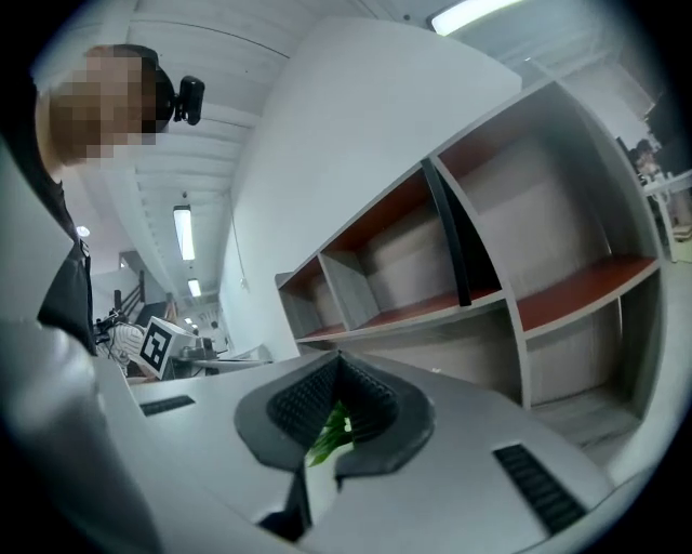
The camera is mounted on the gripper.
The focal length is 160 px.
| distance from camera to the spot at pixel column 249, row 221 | 46.9 inches |
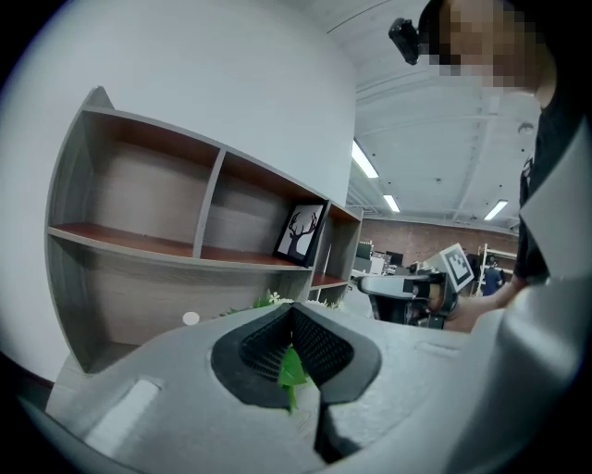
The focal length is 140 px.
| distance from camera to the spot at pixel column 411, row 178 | 93.6 inches |
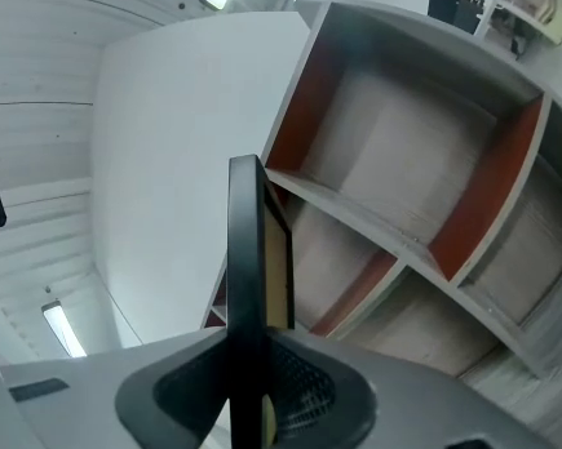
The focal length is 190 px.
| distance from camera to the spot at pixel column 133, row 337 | 50.5 inches |
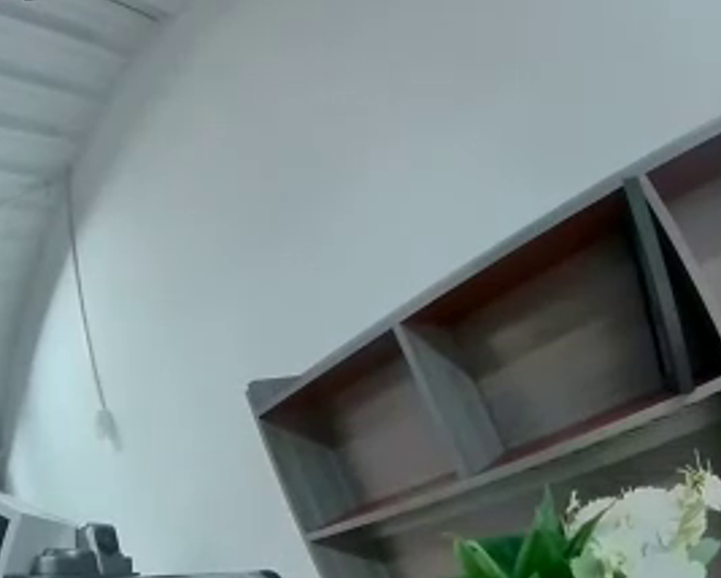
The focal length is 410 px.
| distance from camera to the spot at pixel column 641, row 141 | 18.1 inches |
